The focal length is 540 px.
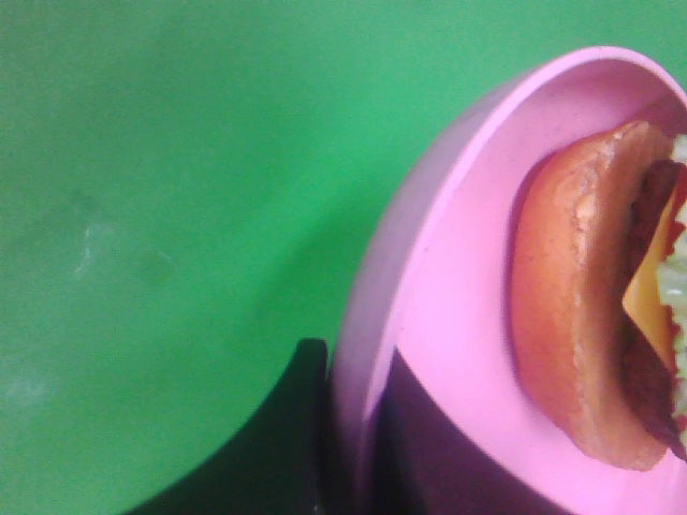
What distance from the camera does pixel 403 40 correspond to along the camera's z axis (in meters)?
0.339

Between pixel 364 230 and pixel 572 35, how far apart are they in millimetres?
266

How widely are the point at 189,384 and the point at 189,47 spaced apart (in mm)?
163

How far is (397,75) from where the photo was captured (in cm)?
33.6

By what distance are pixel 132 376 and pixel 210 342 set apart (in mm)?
38

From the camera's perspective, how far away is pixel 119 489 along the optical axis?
23.9cm

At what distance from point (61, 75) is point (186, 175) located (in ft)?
0.216

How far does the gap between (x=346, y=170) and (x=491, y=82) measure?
14.5cm

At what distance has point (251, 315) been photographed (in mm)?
277

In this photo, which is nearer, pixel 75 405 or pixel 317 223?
pixel 75 405

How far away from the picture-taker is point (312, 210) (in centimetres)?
29.9

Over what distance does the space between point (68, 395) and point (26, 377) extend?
1.8cm

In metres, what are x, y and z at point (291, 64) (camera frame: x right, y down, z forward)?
(-0.029, -0.094, 0.294)

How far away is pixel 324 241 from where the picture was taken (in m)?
0.303

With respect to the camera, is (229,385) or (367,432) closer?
(367,432)

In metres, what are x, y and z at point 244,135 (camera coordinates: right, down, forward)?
(-0.051, -0.053, 0.277)

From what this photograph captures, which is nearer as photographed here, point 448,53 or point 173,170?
point 173,170

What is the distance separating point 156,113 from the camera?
9.96 inches

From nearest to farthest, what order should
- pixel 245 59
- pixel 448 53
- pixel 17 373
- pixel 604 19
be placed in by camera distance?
pixel 17 373
pixel 245 59
pixel 448 53
pixel 604 19

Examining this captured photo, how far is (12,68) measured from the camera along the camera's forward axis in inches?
8.85

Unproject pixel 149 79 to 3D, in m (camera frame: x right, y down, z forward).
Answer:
(-0.090, -0.074, 0.252)

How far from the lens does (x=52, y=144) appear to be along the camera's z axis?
229mm

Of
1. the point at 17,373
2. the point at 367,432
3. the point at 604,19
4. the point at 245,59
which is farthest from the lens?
the point at 604,19
